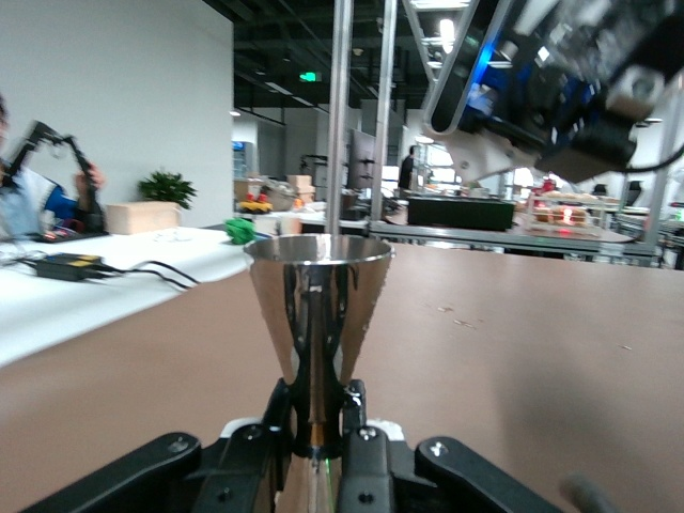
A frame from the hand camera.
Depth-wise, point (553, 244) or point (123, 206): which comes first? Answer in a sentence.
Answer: From the camera's viewpoint, the closer of point (553, 244) and point (123, 206) is point (123, 206).
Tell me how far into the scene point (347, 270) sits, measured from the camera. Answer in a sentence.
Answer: The z-distance from the camera to point (347, 270) is 11.0 cm.
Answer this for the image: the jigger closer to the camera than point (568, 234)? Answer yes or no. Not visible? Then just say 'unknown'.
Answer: yes
